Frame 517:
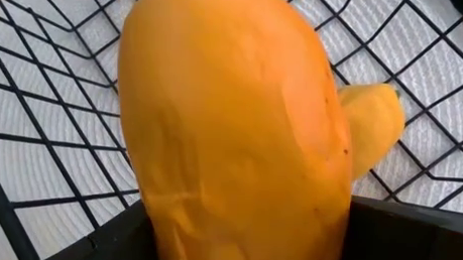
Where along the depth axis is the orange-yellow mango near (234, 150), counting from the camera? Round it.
7 centimetres

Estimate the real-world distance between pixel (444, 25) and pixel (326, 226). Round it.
21 centimetres

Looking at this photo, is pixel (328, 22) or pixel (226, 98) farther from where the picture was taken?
pixel (328, 22)

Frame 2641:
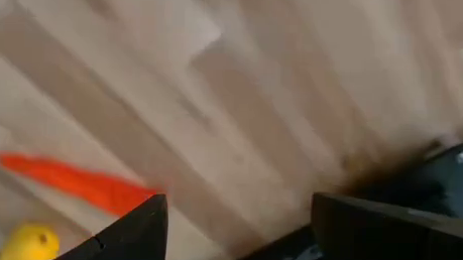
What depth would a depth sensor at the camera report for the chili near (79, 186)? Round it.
28 centimetres

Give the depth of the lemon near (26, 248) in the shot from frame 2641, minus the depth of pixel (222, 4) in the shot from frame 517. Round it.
20 centimetres

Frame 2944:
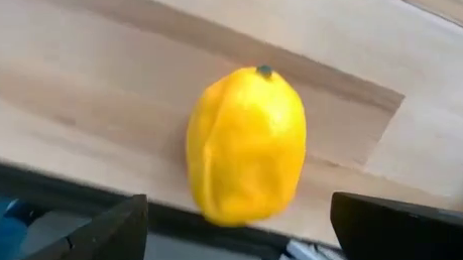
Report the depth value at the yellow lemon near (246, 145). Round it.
11 centimetres

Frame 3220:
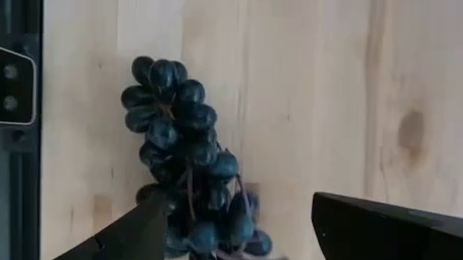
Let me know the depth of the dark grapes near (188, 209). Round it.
18 centimetres

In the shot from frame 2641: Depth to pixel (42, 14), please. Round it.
21 centimetres

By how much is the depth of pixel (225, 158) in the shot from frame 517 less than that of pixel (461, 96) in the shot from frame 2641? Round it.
20 centimetres

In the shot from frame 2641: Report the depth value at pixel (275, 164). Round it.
29 centimetres

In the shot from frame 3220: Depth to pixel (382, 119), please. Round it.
22 centimetres

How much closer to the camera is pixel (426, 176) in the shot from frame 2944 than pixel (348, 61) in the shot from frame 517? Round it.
5 centimetres

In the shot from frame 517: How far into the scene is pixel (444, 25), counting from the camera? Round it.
23 centimetres

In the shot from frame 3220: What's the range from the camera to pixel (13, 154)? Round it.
22 centimetres

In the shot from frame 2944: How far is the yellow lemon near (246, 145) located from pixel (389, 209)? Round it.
5 centimetres

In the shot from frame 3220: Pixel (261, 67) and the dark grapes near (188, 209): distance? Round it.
10 centimetres

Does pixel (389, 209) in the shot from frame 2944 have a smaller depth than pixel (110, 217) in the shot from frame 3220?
yes

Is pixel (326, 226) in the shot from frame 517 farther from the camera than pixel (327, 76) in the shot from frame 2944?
no

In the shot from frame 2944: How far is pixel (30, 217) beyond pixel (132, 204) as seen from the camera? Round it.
7 centimetres

